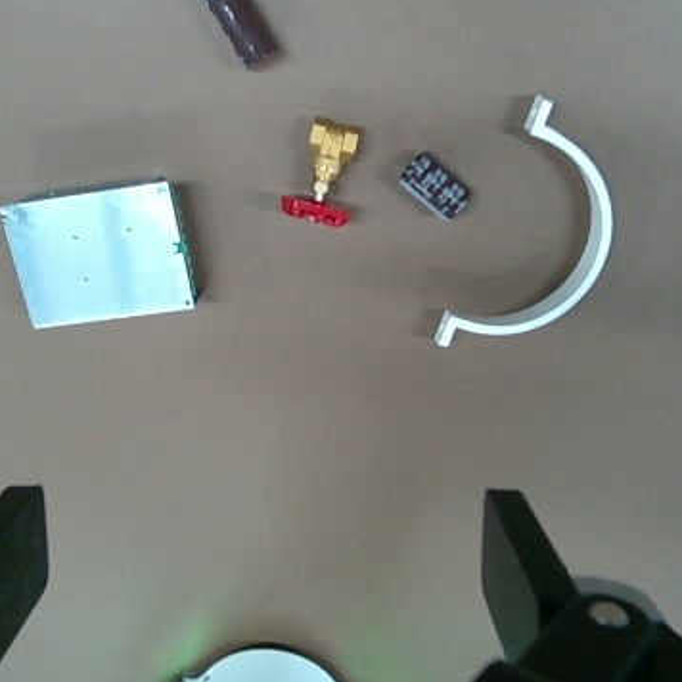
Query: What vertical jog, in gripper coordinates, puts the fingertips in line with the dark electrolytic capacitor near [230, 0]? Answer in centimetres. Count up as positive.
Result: 20.1
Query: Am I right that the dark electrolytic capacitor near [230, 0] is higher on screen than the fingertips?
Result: yes
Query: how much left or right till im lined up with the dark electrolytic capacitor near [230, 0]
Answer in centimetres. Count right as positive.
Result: -4.5
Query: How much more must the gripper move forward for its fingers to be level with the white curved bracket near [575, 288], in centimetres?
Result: 39.0
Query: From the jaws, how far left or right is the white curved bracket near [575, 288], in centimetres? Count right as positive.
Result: 20.7
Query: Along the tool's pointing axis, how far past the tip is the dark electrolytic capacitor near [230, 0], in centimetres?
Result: 36.1
